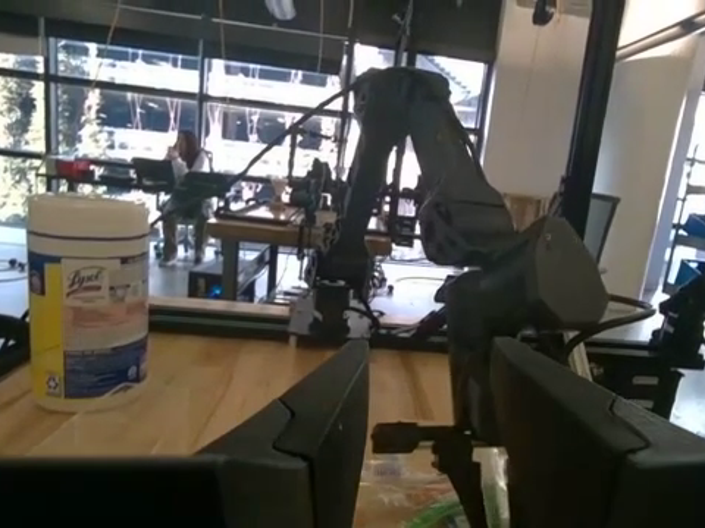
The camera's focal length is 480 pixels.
Could you check which is nearer to the camera, pixel (657, 200) or pixel (63, 206)?
(A) pixel (63, 206) (B) pixel (657, 200)
(A) pixel (63, 206)
Range to pixel (442, 222)?
(A) 0.642 meters (B) 0.379 meters (C) 0.223 meters
(B) 0.379 meters
For this image, is the camera closer to pixel (256, 327) or not, when compared with pixel (619, 261)?
(A) No (B) Yes
(B) Yes
Depth to pixel (362, 291), please.
(A) 0.750 meters (B) 0.222 meters (C) 0.408 meters (D) 1.377 meters
(A) 0.750 meters
What's the camera depth reading for pixel (144, 125)?
(A) 4.567 meters (B) 2.464 meters (C) 8.463 meters
(A) 4.567 meters
Estimate the real-world distance between pixel (256, 327) and pixel (63, 206).
(A) 0.350 meters (B) 0.755 meters (C) 0.514 meters (D) 0.239 meters
(A) 0.350 meters
